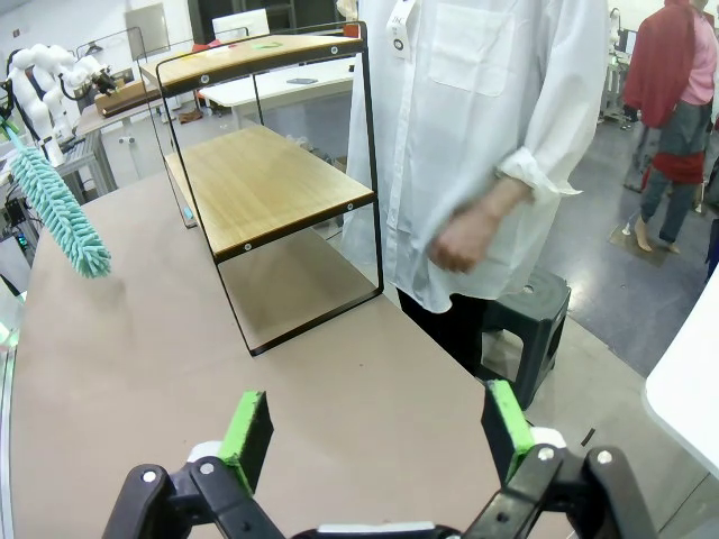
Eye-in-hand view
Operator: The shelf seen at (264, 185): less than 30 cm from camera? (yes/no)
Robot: no
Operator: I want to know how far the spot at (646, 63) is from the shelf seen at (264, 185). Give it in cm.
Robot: Straight line: 199.4 cm.
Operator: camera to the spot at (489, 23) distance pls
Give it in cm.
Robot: The camera is 45.3 cm from the spot at (489, 23).
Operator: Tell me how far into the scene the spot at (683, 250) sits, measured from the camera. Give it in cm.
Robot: That's 186.8 cm.
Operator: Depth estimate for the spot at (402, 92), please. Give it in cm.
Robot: It's 59.9 cm away.
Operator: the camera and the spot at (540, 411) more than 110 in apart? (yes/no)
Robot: no
